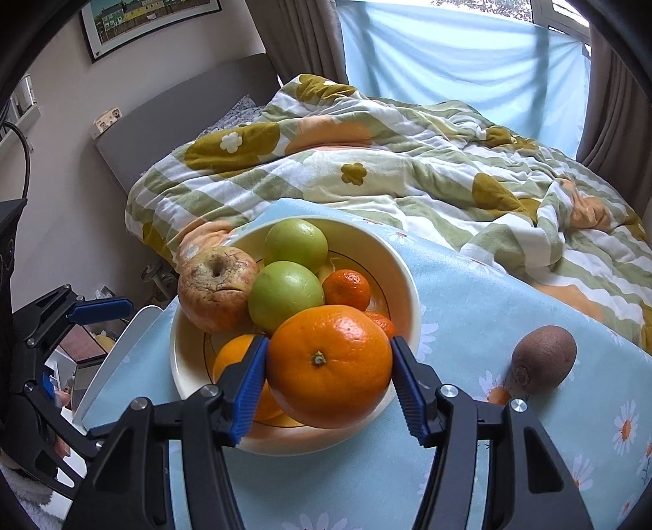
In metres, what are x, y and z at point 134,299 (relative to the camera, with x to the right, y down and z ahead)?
(-0.992, 0.163, 1.016)

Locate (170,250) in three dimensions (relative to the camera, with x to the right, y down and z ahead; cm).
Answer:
(-49.6, -5.2, 69.1)

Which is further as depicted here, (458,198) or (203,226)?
(203,226)

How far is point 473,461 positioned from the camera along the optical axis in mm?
41

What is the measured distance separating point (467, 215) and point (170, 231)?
836 millimetres

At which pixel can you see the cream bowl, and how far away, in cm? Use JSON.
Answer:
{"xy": [408, 286], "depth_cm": 16.9}

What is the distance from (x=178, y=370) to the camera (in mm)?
160

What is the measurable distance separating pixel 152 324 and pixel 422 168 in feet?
2.05

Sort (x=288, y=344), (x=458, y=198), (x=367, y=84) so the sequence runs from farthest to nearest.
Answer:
(x=367, y=84) > (x=458, y=198) > (x=288, y=344)

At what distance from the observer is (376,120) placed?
67.0 centimetres

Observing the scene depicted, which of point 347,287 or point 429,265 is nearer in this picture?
point 347,287

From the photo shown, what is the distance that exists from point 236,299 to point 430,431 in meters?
0.14

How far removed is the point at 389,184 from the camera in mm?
578

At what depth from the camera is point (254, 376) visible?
0.09 m

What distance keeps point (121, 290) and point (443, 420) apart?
1.39m

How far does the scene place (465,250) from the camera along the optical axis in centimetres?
36.4

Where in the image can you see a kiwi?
[543,359]

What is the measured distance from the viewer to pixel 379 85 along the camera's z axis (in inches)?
45.54
